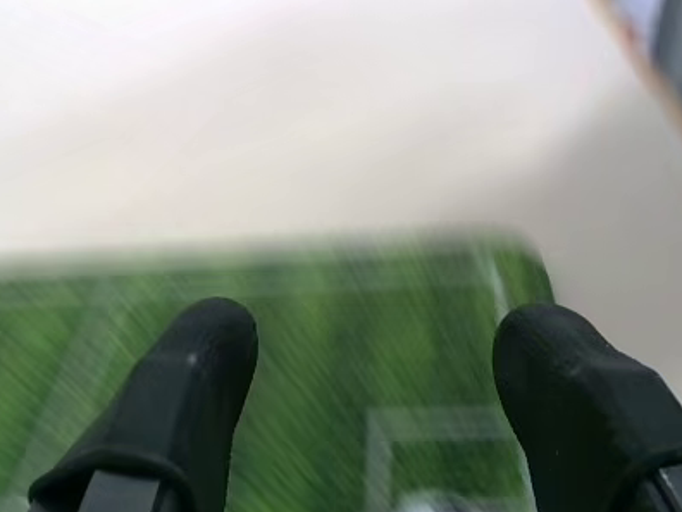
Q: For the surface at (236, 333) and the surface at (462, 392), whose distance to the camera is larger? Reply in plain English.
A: Of the surface at (236, 333) and the surface at (462, 392), the one with the larger depth is the surface at (462, 392).
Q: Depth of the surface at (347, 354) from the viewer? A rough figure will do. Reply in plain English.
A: The z-distance from the camera to the surface at (347, 354) is 186 millimeters.
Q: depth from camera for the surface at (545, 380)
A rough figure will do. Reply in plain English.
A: From the lens, the surface at (545, 380) is about 85 millimeters away.
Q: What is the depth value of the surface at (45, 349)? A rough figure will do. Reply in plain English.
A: The range from the camera to the surface at (45, 349) is 211 millimeters.
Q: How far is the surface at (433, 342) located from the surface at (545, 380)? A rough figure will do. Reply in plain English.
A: As the crow flies, the surface at (433, 342) to the surface at (545, 380) is 99 millimeters.
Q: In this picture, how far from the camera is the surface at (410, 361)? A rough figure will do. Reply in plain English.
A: The image puts the surface at (410, 361) at a depth of 180 millimeters.
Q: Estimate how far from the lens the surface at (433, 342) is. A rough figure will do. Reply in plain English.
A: Judging by eye, the surface at (433, 342) is 184 millimeters from the camera.
